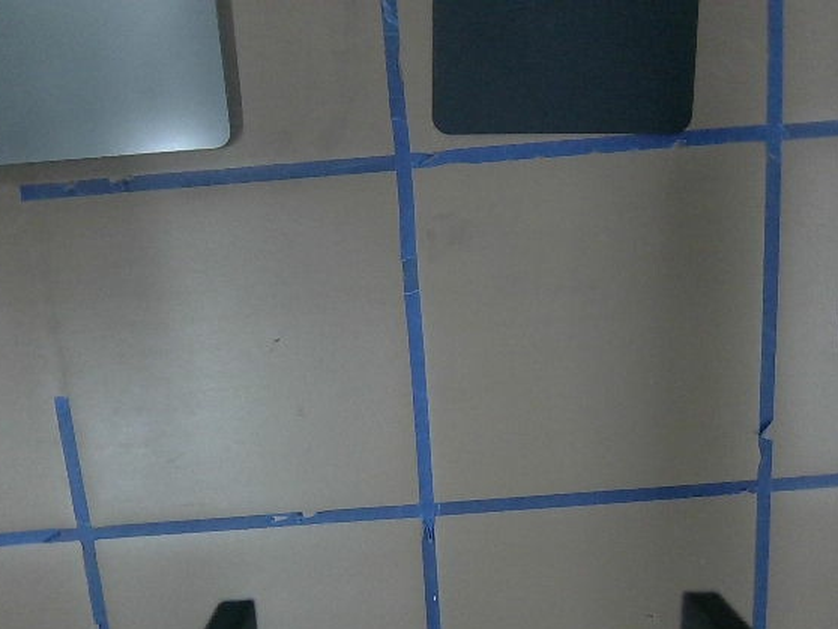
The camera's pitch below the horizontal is 82°.
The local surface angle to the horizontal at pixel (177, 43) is 1°.
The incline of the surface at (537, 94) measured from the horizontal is 0°.
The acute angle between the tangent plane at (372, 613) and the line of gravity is 90°.
